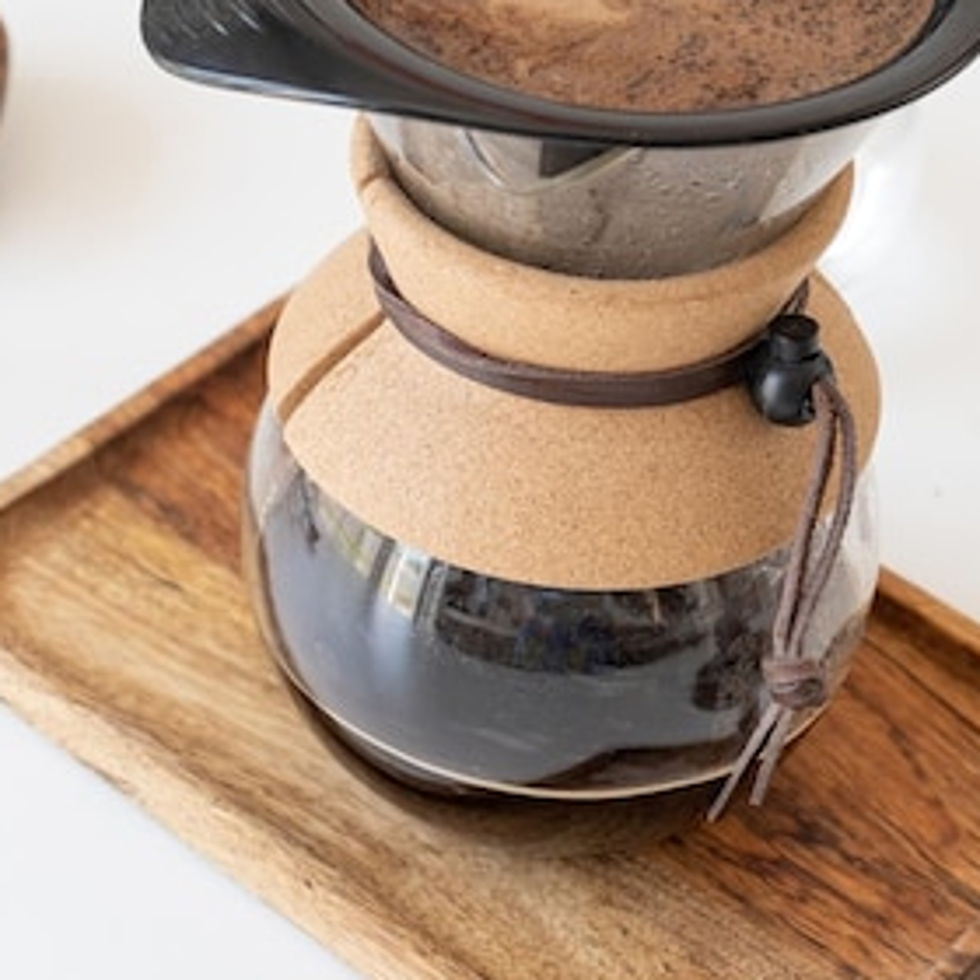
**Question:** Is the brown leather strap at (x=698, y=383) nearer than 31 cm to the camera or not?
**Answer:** No

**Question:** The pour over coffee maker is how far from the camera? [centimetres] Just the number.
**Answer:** 67.1

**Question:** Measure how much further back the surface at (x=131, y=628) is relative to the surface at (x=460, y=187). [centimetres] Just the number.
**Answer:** 11.1

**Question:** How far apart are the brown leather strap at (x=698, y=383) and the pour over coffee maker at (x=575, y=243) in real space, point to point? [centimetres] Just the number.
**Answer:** 3.7

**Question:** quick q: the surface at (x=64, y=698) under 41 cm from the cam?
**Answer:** No

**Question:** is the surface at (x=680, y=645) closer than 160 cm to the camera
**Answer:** Yes

